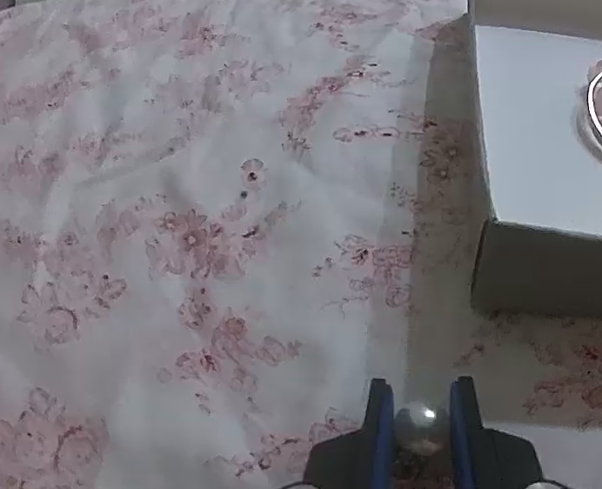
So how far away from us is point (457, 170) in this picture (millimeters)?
about 182 millimetres
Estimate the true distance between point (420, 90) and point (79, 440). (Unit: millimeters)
about 185 millimetres
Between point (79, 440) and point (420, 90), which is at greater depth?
point (420, 90)
